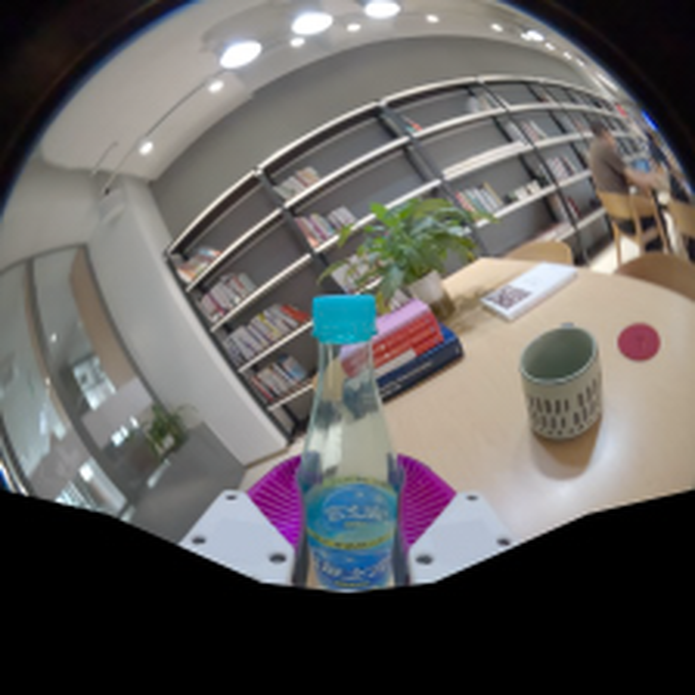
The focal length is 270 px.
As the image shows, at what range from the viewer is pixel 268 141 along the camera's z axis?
1774mm

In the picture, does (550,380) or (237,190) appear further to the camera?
(237,190)

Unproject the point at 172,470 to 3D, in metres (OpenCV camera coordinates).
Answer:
(-1.373, 0.960, 1.602)

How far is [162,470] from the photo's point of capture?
5.023 ft

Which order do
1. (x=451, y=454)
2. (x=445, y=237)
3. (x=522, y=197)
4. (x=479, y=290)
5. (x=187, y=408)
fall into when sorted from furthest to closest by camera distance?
(x=187, y=408)
(x=522, y=197)
(x=479, y=290)
(x=445, y=237)
(x=451, y=454)

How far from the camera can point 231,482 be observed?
208.8cm

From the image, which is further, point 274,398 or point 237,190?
point 274,398

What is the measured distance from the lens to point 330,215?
1.863m

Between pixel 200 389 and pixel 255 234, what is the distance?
141.0 cm

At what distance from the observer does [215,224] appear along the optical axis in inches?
79.70

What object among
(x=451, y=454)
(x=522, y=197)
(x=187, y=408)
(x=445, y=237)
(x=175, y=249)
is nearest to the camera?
(x=451, y=454)

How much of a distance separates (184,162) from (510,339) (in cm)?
298.1

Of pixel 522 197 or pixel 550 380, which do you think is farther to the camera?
pixel 522 197

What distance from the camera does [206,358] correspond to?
6.686 ft

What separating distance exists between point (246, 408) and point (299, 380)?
52.6 cm

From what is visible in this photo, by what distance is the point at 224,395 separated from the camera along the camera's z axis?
2146 millimetres

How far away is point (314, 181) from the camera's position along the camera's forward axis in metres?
1.755

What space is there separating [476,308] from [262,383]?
205.5 centimetres

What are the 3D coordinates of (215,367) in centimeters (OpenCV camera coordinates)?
(-110.5, 17.4, 206.0)

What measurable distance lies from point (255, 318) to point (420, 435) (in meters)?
1.958

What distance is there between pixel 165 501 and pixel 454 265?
295.5 cm

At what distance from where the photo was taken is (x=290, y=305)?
2235 millimetres

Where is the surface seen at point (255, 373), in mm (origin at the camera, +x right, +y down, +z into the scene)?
(-847, 248, 2373)
